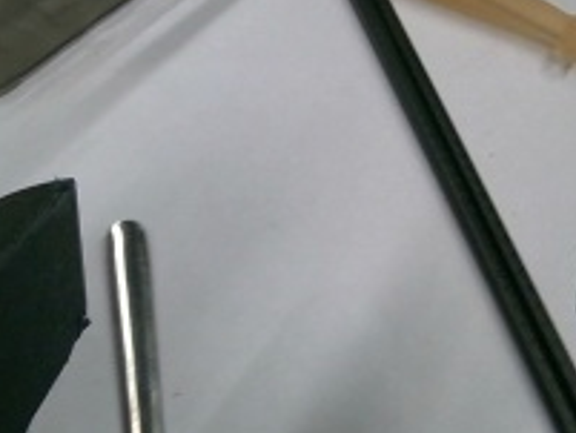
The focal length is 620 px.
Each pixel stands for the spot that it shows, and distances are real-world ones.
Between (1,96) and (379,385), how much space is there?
139 mm

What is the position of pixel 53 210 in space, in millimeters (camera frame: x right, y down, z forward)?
(-32, -1, 84)

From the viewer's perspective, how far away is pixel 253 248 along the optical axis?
0.167m

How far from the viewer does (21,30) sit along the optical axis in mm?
178

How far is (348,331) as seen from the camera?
15.7cm

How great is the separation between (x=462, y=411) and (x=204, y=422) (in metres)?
0.059

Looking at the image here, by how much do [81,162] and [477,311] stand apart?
0.116 metres

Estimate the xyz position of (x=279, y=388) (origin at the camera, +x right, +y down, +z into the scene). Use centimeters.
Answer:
(-0.2, 4.0, 14.7)

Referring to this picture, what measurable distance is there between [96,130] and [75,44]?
39 millimetres

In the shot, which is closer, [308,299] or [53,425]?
[53,425]

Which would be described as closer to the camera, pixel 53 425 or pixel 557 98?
pixel 53 425

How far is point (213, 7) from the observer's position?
22.0 centimetres

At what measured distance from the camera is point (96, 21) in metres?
0.206

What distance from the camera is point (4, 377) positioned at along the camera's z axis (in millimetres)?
74

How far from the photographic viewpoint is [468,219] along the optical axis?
0.174 meters

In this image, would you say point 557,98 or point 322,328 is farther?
point 557,98

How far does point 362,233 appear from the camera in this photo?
17.2 cm
